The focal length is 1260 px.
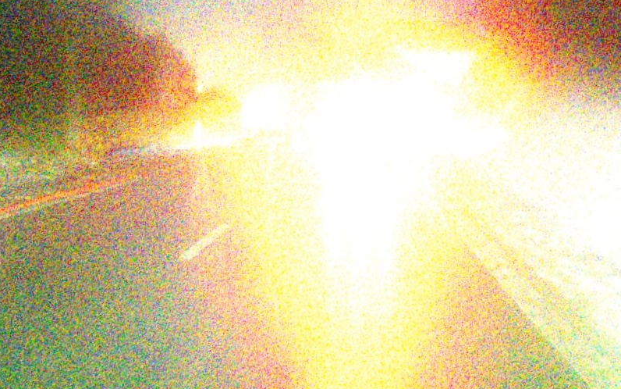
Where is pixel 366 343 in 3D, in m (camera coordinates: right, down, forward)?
(0.37, 0.92, 8.31)

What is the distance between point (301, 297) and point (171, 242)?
3764 millimetres

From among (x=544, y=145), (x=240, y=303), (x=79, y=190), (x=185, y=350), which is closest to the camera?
(x=185, y=350)

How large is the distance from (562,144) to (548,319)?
20598 millimetres

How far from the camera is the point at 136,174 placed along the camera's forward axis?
27.6 metres

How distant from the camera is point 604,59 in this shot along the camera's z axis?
1291 inches

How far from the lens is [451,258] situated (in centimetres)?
1280

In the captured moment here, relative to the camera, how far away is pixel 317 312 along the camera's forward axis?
9.64 meters

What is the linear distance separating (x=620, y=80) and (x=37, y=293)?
69.7 ft

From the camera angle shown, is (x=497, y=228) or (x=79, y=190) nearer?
(x=497, y=228)

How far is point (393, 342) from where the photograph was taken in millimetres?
8490

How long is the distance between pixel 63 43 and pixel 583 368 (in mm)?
25245

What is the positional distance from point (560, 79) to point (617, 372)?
34736 millimetres

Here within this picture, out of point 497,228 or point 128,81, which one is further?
point 128,81

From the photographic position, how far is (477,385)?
23.7 ft

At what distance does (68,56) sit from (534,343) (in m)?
24.4

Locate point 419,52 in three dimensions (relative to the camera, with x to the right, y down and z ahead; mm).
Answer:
(6410, -7921, 73600)

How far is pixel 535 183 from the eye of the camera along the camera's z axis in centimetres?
2632

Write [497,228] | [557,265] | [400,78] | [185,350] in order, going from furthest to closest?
[400,78] > [497,228] > [557,265] > [185,350]

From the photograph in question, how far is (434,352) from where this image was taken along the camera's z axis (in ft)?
26.9

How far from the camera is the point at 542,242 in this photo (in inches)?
548

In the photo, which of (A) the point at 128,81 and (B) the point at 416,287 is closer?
(B) the point at 416,287

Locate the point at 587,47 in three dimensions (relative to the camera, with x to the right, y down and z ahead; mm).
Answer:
(7759, -3901, 34895)
